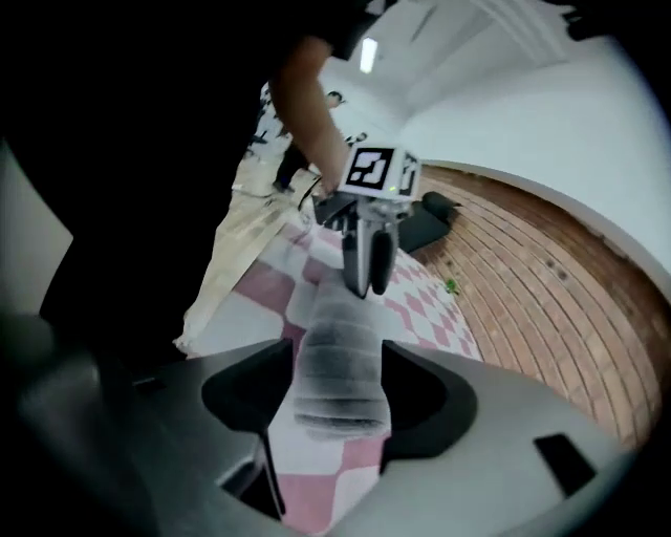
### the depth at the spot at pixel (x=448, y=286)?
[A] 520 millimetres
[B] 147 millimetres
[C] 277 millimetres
[A]

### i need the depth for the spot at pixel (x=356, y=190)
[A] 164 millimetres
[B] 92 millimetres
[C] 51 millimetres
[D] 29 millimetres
[A]

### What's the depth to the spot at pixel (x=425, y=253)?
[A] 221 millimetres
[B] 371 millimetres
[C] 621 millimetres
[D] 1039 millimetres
[D]

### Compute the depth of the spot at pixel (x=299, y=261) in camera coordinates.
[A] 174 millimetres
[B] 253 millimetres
[B]

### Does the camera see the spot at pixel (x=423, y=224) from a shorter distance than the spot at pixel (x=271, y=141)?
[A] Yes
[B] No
[A]

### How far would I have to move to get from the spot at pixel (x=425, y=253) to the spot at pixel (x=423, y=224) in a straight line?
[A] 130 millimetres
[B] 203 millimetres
[B]

